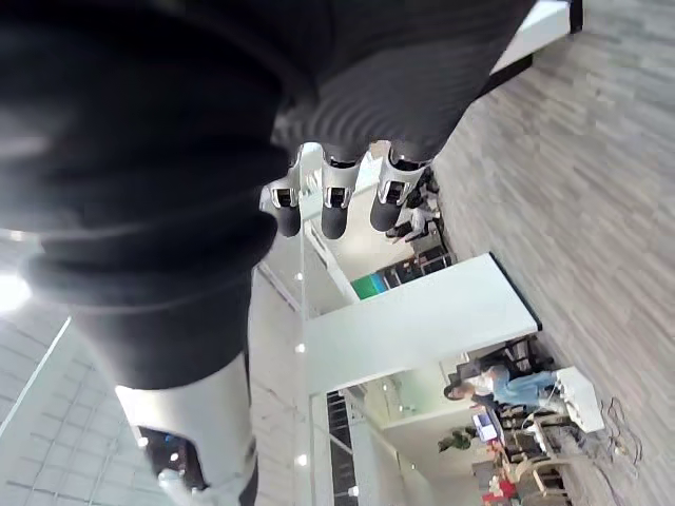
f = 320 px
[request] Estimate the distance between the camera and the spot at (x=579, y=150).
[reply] 101.5 cm.
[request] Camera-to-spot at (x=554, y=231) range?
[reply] 130.8 cm.
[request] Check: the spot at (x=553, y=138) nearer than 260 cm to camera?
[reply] Yes.
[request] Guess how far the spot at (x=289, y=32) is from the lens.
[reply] 5.0 cm.
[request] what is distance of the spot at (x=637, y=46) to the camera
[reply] 72.5 cm.
